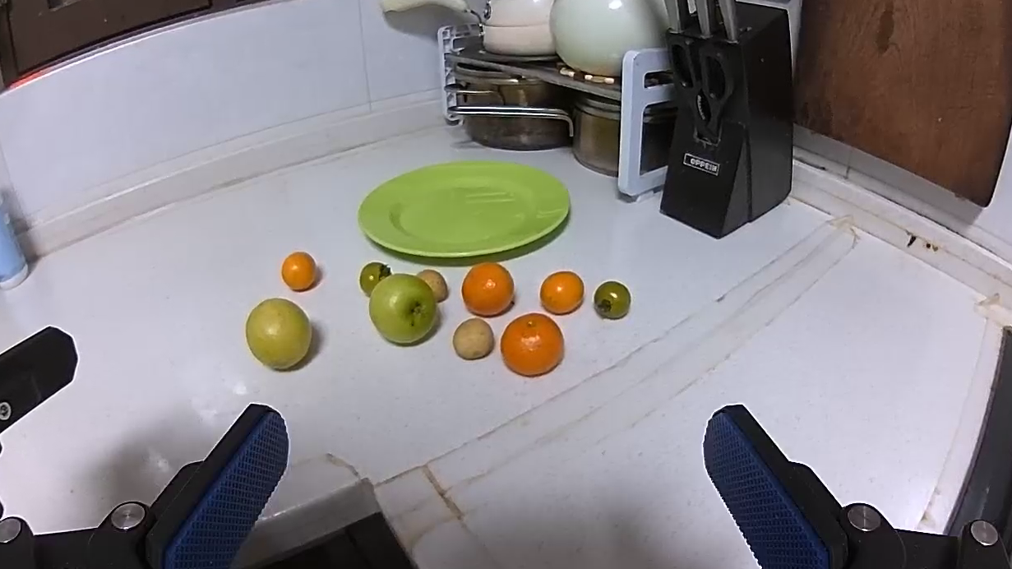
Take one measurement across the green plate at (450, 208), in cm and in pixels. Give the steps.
Physical span ~ 21.8 cm
Edge pixels: (358, 213), (568, 206)
Span in the image = sqrt((568 - 358)**2 + (213 - 206)**2) = 210 px
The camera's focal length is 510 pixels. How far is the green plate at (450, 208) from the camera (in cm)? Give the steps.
Distance = focal length * physical span / span in the image = 510 * 21.8 / 210 = 52.9 cm
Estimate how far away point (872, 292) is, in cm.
38.5
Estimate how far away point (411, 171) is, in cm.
60.0
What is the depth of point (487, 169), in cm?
60.6
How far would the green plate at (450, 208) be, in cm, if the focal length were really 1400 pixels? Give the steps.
Distance = focal length * physical span / span in the image = 1400 * 21.8 / 210 = 145.3 cm
